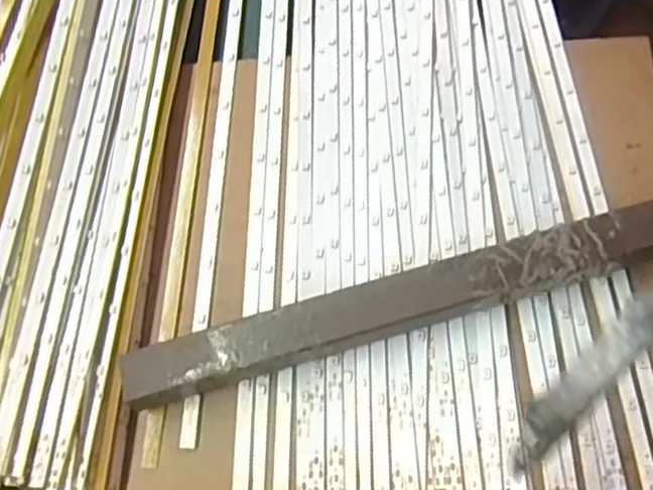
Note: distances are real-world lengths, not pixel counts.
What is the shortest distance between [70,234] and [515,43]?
0.21 metres

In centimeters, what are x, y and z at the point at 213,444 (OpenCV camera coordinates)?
(-4.3, 7.7, 25.8)

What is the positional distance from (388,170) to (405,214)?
0.02m

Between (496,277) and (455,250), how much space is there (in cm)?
2.9

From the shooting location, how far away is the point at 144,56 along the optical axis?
0.32 m

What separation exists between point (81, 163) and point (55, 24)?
7.4 cm

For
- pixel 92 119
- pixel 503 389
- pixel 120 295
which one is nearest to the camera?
pixel 503 389

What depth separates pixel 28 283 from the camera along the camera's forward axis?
281 mm

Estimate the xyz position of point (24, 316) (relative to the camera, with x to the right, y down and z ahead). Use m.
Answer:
(-0.117, 0.029, 0.274)

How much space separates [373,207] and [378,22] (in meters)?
0.09

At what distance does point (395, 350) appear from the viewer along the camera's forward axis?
0.26 meters

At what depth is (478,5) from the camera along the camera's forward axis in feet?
1.03

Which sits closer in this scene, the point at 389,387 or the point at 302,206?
the point at 389,387

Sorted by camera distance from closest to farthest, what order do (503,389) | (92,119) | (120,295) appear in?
(503,389) < (120,295) < (92,119)

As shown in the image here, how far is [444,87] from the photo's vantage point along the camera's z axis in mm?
303

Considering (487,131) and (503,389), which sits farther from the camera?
(487,131)

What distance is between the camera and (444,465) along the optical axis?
9.54 inches

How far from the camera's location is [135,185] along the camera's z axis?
298mm

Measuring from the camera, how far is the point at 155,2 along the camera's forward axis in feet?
1.10

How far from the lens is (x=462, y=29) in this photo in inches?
12.28

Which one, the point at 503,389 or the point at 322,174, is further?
the point at 322,174

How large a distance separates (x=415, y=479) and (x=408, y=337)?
2.16 inches

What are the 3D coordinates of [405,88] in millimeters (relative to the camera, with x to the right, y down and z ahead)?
(37, -70, 308)
